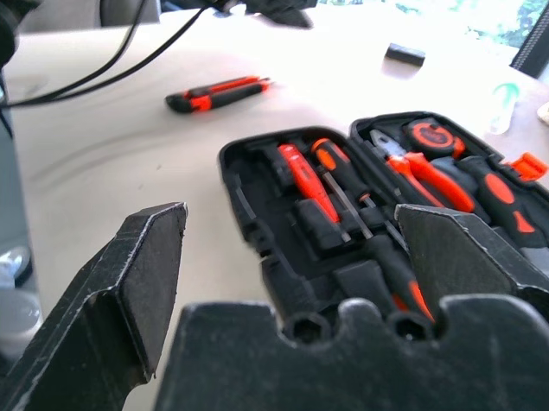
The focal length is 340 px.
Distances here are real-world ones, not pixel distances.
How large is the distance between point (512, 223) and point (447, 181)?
64 millimetres

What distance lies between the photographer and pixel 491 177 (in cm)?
33.3

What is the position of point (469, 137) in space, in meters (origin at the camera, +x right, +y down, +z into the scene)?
(0.221, -0.077, 0.387)

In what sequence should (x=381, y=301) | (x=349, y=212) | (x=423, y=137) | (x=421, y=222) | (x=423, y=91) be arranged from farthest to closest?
(x=423, y=91), (x=423, y=137), (x=349, y=212), (x=381, y=301), (x=421, y=222)

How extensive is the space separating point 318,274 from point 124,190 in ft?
0.598

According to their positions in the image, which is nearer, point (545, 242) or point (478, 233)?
point (478, 233)

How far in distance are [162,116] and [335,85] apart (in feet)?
0.800

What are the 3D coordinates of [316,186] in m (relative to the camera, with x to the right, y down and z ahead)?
(0.038, -0.018, 0.308)

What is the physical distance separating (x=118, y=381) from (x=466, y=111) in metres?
0.539

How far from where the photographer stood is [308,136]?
0.357 meters

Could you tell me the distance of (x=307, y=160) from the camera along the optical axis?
0.345 metres

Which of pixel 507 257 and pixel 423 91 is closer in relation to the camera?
pixel 507 257

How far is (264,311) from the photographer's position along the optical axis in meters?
0.053

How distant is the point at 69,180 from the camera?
301mm

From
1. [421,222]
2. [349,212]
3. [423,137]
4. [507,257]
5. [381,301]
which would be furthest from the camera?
[423,137]

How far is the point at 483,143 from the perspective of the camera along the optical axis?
0.377 m

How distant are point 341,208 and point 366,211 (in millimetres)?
20

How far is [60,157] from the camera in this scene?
1.054 feet

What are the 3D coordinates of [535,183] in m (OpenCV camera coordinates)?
(0.256, -0.022, 0.336)

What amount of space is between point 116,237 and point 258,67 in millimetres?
465

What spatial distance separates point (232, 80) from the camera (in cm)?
42.7

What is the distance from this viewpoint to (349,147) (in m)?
0.351

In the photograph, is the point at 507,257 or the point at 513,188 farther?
the point at 513,188
